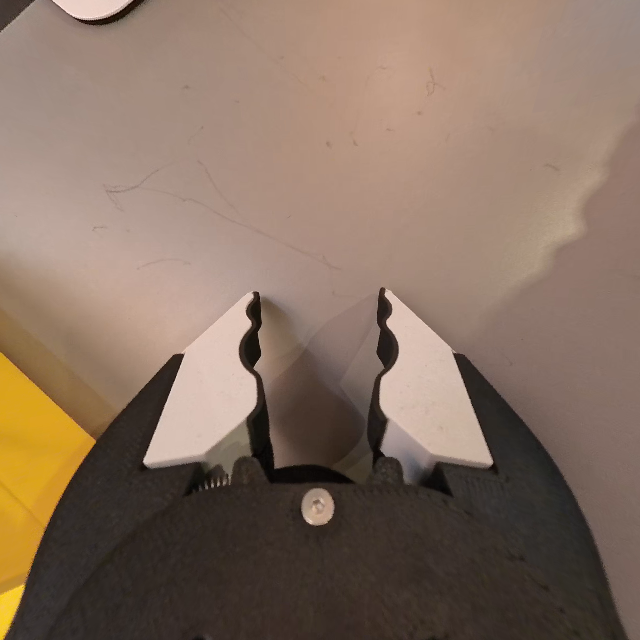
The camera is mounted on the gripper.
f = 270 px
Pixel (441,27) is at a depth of 0.18 m.
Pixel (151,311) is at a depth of 0.16 m.
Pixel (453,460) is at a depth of 0.06 m.
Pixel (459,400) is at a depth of 0.07 m.
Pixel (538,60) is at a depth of 0.17 m.
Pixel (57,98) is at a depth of 0.19 m.
